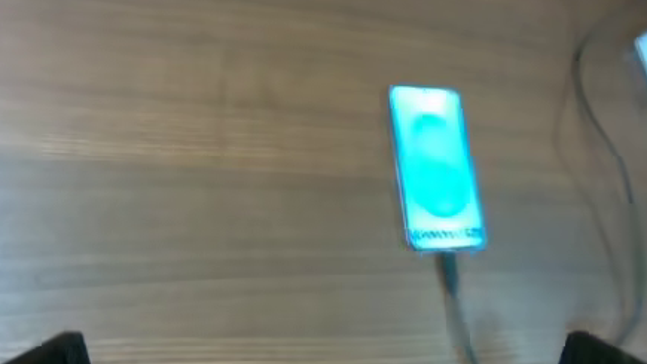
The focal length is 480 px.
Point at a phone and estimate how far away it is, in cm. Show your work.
Position in the image: (443, 223)
Endpoints: (424, 88), (448, 249)
Apparent span = sqrt((448 - 424)^2 + (249 - 88)^2) = 163 px
True span ≈ 14.5 cm
Distance from the camera = focal length * true span / apparent span = 480 * 14.5 / 163 = 42.7 cm
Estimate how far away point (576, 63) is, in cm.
52.7
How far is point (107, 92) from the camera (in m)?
0.346
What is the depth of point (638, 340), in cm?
44.1
